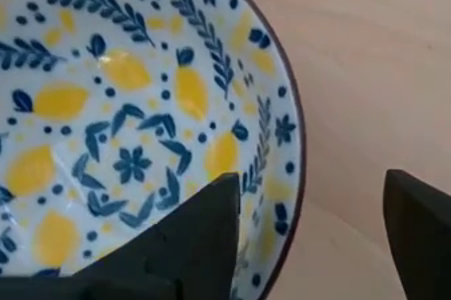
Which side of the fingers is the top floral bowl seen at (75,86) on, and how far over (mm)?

The side offset from the fingertips to the top floral bowl seen at (75,86) works out to 77 mm left.

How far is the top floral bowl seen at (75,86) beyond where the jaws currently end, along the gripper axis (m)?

Looking down the gripper's axis, the fingertips are behind the top floral bowl seen at (75,86) by 0.049 m.

